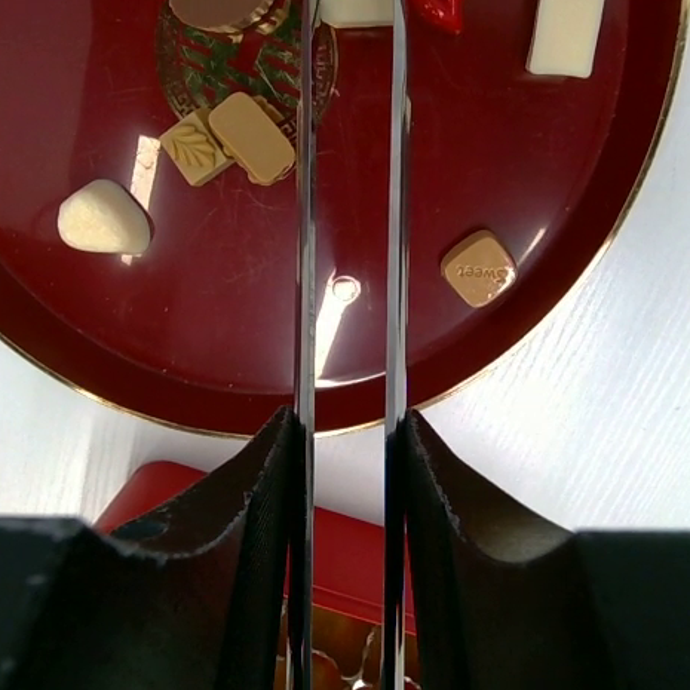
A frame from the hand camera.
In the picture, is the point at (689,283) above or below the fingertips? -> Above.
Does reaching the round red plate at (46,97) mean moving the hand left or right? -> Left.
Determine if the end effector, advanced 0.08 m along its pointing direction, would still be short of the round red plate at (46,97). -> Yes.
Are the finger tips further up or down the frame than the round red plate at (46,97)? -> Down.
